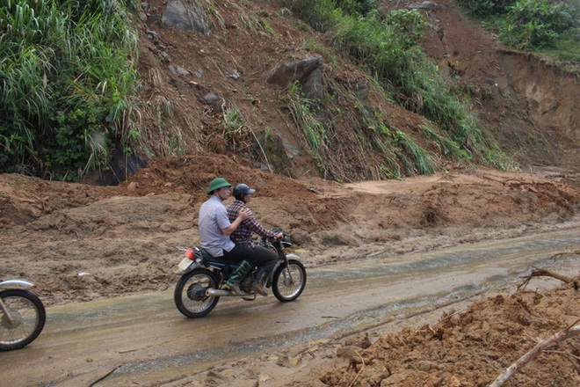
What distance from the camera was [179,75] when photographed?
544 inches

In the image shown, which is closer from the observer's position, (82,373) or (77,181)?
(82,373)

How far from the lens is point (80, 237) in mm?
8422

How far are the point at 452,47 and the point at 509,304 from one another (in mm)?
22778

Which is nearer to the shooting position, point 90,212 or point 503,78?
point 90,212

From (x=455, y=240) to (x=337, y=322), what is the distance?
597 centimetres

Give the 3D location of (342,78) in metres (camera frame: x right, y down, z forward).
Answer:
(1.64, -3.59, 16.69)

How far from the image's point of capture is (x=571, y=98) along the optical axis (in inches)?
978

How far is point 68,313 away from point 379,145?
441 inches

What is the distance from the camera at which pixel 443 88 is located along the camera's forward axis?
2175 centimetres

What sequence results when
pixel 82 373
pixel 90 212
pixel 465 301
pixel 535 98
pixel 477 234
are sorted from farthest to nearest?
1. pixel 535 98
2. pixel 477 234
3. pixel 90 212
4. pixel 465 301
5. pixel 82 373

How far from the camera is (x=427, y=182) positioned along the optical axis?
14430 mm

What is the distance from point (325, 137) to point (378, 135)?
2.21 meters

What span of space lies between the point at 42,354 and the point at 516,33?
27.2 metres

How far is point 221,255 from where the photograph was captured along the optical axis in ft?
20.8

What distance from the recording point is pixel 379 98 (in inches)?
712

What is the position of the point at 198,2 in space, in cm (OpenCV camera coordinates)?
(-274, -570, 1589)

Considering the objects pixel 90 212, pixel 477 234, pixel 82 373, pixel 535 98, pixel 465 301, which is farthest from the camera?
pixel 535 98

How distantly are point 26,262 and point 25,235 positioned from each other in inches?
37.8

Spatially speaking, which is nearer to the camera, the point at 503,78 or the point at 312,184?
the point at 312,184

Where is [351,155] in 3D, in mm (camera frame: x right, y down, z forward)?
(1703, -1066, 14867)

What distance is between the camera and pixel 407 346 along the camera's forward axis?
15.7 feet

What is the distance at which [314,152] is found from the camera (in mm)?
13969
